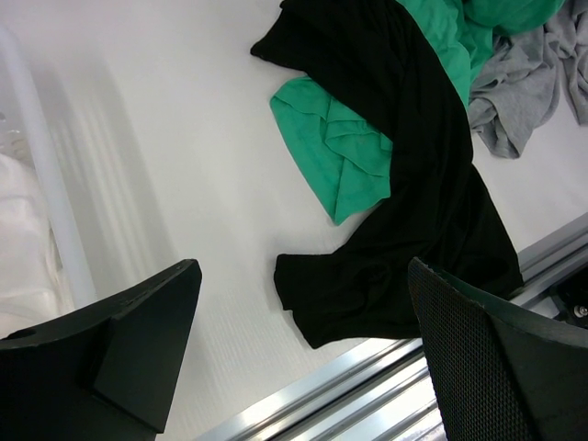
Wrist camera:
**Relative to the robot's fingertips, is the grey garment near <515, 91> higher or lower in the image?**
Higher.

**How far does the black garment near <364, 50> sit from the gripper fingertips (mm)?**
306 millimeters.

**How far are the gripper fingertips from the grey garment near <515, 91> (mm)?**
414 millimeters.

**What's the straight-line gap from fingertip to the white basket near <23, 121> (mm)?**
233 millimeters.

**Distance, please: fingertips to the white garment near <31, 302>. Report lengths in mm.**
224 millimeters.

